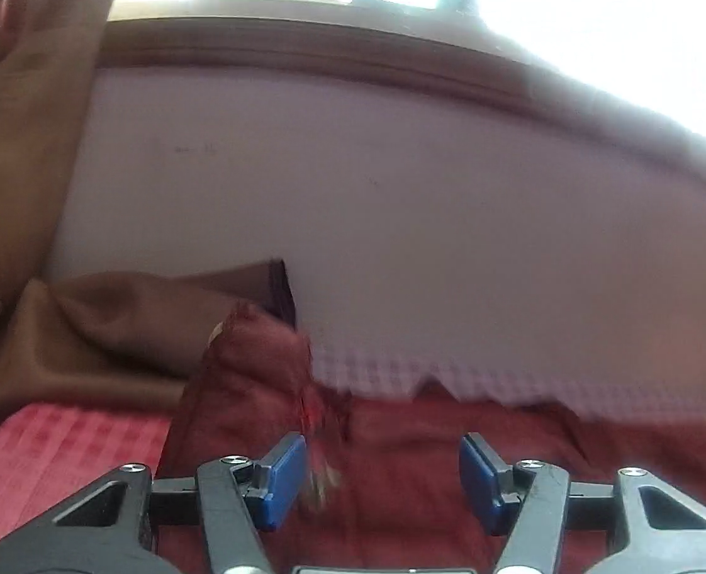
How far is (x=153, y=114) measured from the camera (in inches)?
19.78

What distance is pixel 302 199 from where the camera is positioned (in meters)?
0.537

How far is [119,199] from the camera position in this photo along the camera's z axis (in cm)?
52.3

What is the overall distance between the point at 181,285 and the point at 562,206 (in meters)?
0.457

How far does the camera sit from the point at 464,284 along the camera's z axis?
0.567 m

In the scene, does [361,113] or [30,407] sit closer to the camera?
[30,407]

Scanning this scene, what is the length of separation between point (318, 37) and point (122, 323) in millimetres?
377

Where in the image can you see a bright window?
[516, 5]

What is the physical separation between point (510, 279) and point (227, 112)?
15.65 inches

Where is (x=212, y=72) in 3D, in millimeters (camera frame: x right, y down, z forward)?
(-166, -255, 495)

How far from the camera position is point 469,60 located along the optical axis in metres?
0.504

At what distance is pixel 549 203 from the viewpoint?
544 mm

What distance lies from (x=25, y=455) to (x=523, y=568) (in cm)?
35.8

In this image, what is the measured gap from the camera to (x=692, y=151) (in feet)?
1.686

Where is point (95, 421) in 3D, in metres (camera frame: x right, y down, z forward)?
(-0.216, 0.105, 0.336)

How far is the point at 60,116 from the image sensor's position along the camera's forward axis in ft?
1.487

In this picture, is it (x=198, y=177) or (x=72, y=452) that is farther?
(x=198, y=177)

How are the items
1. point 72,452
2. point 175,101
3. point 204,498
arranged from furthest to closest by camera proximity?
point 175,101
point 72,452
point 204,498

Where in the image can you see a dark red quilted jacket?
[579,446]
